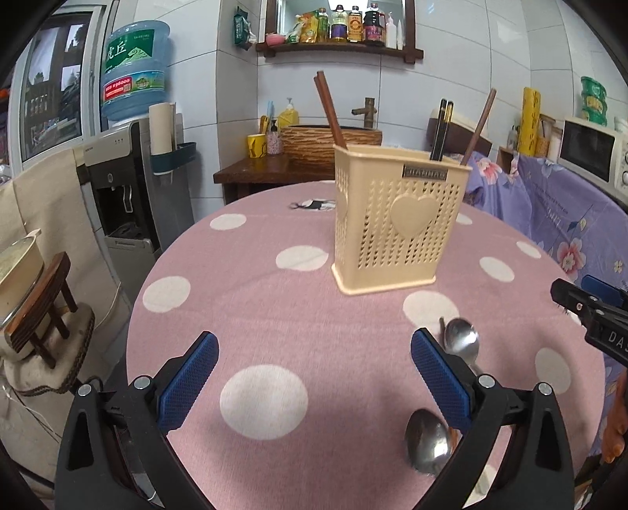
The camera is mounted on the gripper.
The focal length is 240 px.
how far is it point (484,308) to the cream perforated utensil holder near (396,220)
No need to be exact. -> about 17 cm
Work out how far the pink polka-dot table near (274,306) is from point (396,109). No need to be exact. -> about 111 cm
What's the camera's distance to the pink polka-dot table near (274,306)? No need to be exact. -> about 25 cm
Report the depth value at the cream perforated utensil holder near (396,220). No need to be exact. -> about 22 cm
